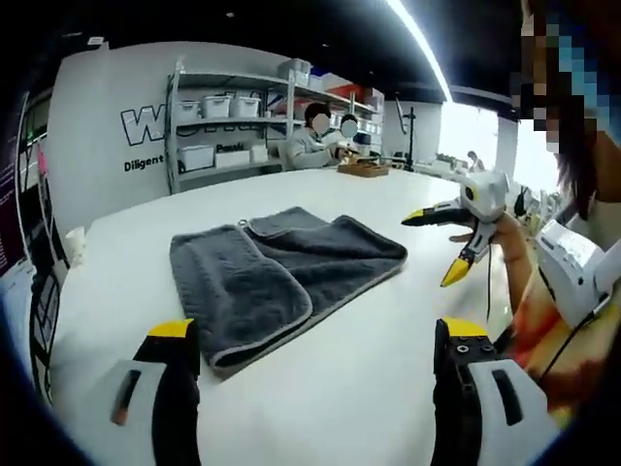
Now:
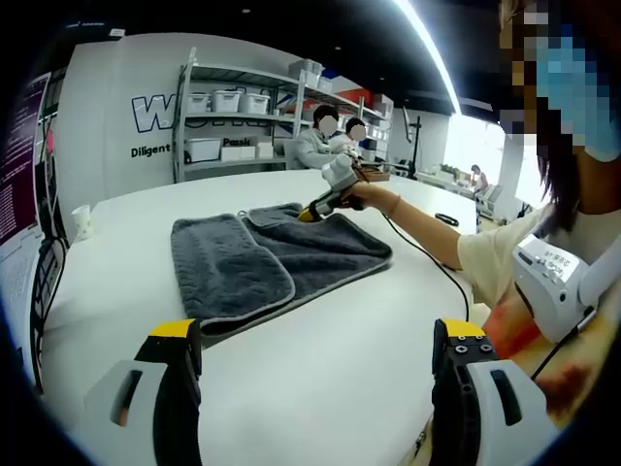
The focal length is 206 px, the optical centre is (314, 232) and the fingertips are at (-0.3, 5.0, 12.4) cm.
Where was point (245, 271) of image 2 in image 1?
[255, 289]
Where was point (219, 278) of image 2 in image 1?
[228, 300]
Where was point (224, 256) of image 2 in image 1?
[230, 274]
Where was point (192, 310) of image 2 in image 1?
[203, 341]
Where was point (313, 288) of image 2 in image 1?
[331, 301]
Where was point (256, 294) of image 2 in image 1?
[271, 315]
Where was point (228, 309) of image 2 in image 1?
[242, 336]
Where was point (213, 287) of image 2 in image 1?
[223, 312]
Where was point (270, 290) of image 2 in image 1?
[285, 309]
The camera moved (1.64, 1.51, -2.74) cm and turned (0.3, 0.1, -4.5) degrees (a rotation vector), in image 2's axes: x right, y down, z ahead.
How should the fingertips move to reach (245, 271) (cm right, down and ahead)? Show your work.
Match in image 1: (255, 289)
Lens distortion: too large to triangulate
Depth by eye ~ 30.2 cm
Right of the camera ~ -10.6 cm
Down from the camera ~ 6.1 cm
Offset = (right, down, depth) - fingertips = (-10.6, 6.1, 30.2) - (-0.3, 5.0, 12.4) = (-10.3, 1.1, 17.8) cm
If I closed now, would that point be between the fingertips? no
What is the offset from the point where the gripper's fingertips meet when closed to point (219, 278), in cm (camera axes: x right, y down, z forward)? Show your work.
Match in image 1: (228, 300)
Lens distortion: too large to triangulate
Depth by eye ~ 27.7 cm
Right of the camera ~ -14.1 cm
Down from the camera ~ 6.8 cm
Offset = (right, down, depth) - fingertips = (-14.1, 6.8, 27.7) - (-0.3, 5.0, 12.4) = (-13.8, 1.8, 15.3) cm
If I closed now, would that point be between the fingertips? no
